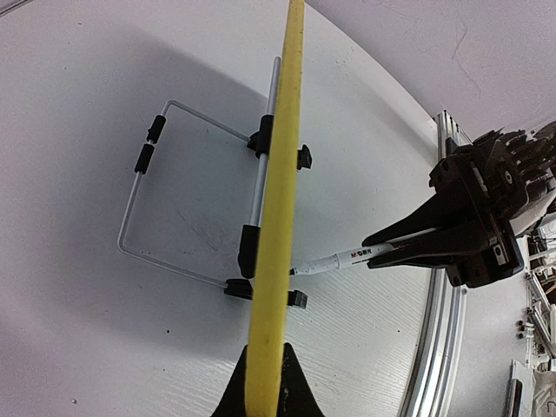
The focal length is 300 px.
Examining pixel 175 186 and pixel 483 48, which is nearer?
pixel 175 186

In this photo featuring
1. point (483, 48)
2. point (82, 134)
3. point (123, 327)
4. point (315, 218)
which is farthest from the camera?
point (483, 48)

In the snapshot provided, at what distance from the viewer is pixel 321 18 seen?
1.846ft

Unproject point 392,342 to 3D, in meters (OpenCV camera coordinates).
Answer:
(0.150, 0.172, 0.315)

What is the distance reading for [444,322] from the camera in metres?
0.362

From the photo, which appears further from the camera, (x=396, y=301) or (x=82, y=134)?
(x=396, y=301)

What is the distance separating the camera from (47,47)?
23.9cm

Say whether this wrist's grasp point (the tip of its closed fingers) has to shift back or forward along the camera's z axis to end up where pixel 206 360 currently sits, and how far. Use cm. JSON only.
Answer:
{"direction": "forward", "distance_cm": 12.2}

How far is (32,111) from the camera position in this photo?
0.212 m

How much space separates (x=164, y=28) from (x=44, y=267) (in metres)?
0.322

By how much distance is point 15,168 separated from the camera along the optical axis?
0.190 meters

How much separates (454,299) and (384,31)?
0.583 meters

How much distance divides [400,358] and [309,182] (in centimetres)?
25.2

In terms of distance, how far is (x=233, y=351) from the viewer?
0.230m

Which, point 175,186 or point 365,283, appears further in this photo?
point 365,283

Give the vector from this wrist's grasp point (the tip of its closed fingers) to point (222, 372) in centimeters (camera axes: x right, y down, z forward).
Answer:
(-4.0, 9.0, 12.5)

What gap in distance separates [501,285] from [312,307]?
54.7 cm

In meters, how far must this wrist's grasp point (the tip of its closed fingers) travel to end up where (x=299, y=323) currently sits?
0.189

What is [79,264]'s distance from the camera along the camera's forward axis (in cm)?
19.6

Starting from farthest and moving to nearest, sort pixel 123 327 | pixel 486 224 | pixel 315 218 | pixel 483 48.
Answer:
pixel 483 48 > pixel 315 218 > pixel 123 327 > pixel 486 224

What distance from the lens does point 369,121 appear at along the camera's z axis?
1.541ft

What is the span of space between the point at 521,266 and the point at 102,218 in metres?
0.320

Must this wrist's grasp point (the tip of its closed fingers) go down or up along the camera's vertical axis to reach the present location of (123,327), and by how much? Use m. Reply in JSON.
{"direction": "down", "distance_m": 0.045}

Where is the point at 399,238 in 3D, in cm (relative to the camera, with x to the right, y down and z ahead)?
(8.8, 2.4, 18.8)

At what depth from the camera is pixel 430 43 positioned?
0.552 metres

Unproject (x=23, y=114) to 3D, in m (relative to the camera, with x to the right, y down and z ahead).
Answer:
(-0.238, -0.085, 0.207)

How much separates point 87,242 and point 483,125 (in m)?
0.878
